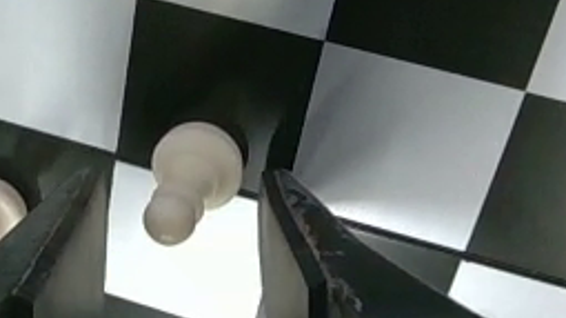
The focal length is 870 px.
**How wide must the gripper open to fit around the white pawn seen at column 189, row 169 in centimeters? Number only.**
1.4

**Say the depth of the board seen at column 45, row 52. Answer in centimeters. Number only.**
15.4

